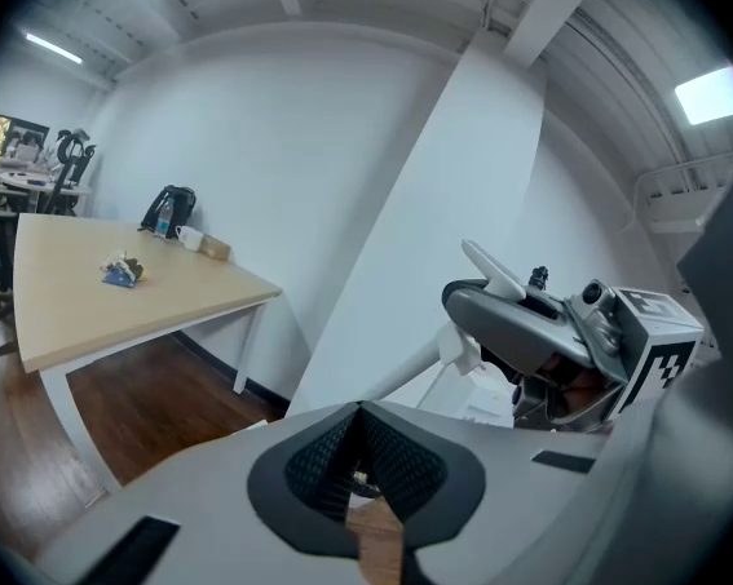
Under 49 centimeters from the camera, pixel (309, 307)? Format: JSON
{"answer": false}
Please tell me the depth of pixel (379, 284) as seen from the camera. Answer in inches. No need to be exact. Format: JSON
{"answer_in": 29}
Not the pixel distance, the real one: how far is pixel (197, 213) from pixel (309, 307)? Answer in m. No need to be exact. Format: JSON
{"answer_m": 1.01}
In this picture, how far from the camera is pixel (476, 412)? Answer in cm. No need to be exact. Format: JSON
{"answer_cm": 74}
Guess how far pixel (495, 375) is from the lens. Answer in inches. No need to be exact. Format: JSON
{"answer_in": 32}
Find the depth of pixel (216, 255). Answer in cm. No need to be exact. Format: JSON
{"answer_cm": 91}
